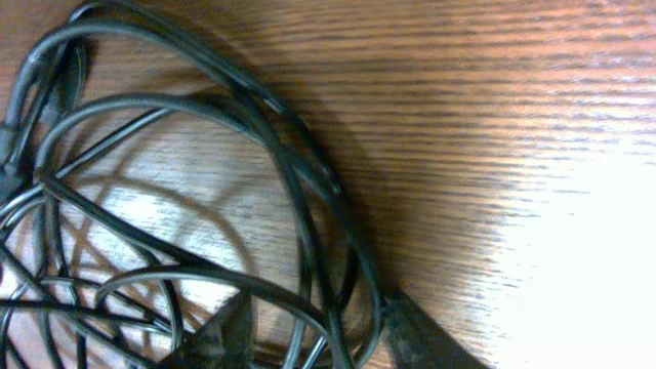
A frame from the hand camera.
How far is the spot at (620, 33) from me, looking through this camera? Reply in plain English.
Answer:
The camera is 6.3 cm from the spot at (620, 33).
For this image, determine the depth of the spot at (435, 19). Reply in plain English.
Answer:
Its depth is about 7.1 cm.
Distance from the spot at (582, 262) to the spot at (243, 148)? Reply in plain English.
Answer:
Roughly 9.0 cm in a straight line.
What distance is the spot at (559, 352) from the camera at? Reply in plain English.
Answer:
Around 8.4 cm.
If I drew a straight line from the spot at (135, 201) to the spot at (620, 33), how long would it be? Reply in plain English.
Answer:
That's roughly 13.6 cm.
